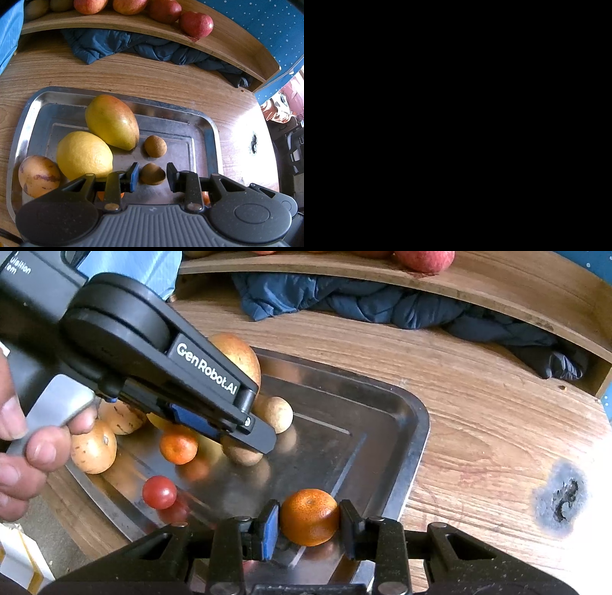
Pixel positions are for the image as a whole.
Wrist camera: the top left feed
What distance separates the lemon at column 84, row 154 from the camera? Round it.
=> That's 11 cm.
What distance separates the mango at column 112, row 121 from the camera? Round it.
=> That's 14 cm.
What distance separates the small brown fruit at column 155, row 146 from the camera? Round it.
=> That's 17 cm.
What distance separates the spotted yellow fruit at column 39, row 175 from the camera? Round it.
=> That's 10 cm.
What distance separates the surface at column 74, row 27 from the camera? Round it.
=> That's 17 cm.
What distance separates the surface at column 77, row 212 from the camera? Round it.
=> That's 5 cm.
